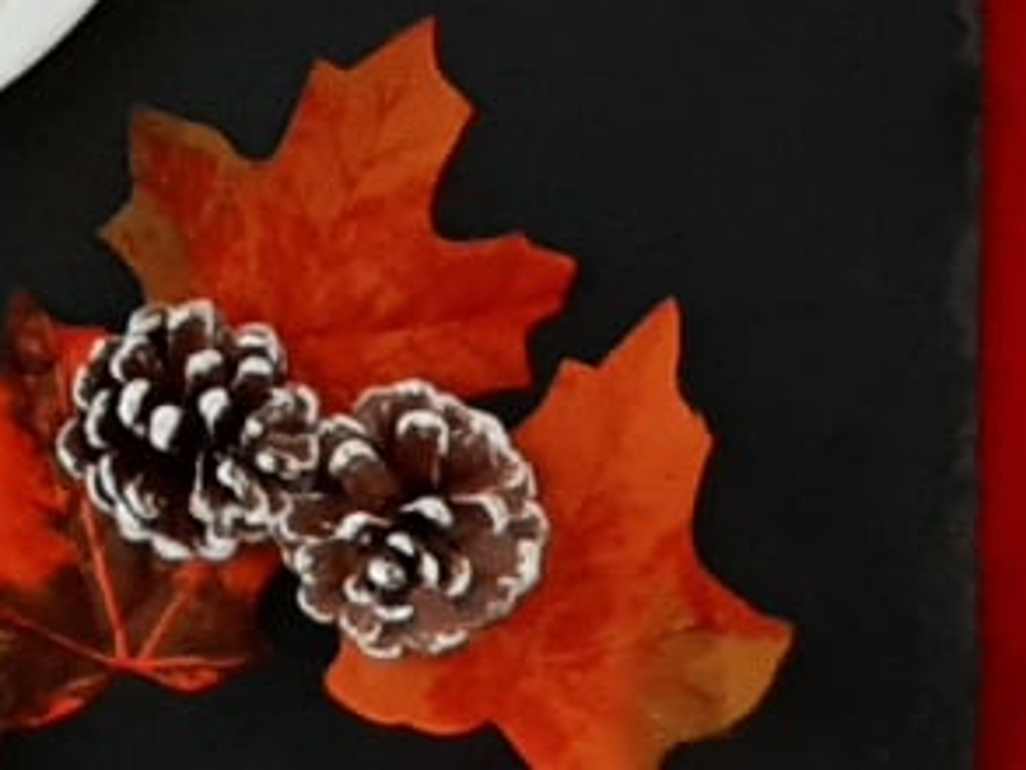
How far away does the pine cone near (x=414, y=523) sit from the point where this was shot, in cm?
61.3 cm

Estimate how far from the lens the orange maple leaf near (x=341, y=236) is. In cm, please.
62.9 cm

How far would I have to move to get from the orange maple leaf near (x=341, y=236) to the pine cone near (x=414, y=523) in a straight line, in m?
0.045 m

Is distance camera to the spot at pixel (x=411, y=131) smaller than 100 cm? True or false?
true

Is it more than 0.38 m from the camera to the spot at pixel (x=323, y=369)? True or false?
true

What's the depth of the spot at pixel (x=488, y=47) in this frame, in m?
0.637 m

